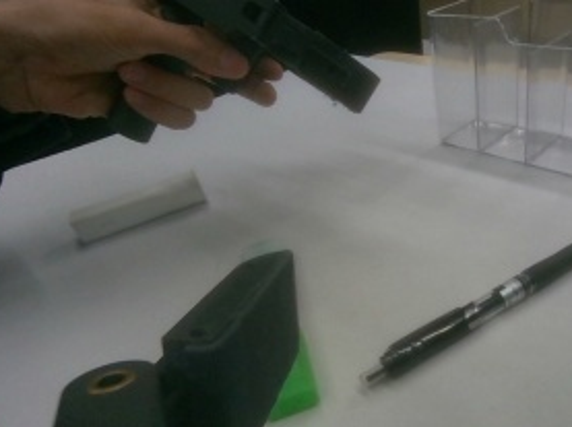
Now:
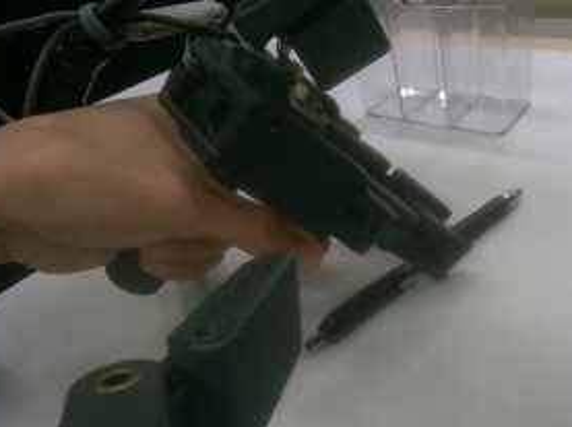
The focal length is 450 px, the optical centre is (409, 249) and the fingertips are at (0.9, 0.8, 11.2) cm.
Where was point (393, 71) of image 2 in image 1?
[474, 102]
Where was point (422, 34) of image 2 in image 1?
[508, 68]
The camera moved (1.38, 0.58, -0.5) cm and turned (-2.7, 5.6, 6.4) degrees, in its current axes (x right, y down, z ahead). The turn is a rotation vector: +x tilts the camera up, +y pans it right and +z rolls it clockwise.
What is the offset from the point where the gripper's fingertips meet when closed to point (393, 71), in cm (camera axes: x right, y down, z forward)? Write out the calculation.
Match in image 1: (474, 102)
Lens distortion: small
Corrected for the turn = (474, 102) rotated by (2.7, -5.6, -6.4) degrees = (412, 75)
Disparity in x = 412 − 393 = 19 px
Pixels from centre = 412 − 409 = 3 px
Depth = (focal length × move right − pixels from centre × move ahead) / disparity = (450 × 1.38 − 3 × (-0.5)) / 19 = (621 − (-1.5)) / 19 = 622.5 / 19 = 32.8 cm
Right of the camera = (x − centre x) × depth / focal length = (393 − 409) × 32.8 / 450 = -1.2 cm
Down from the camera = (y − centre y) × depth / focal length = (71 − 249) × 32.8 / 450 = -13.0 cm
Offset = (right, down, depth) − fingertips = (-1.2, -13.0, 32.8) − (0.9, 0.8, 11.2) = (-2.1, -13.8, 21.6) cm
Between the fingers? no
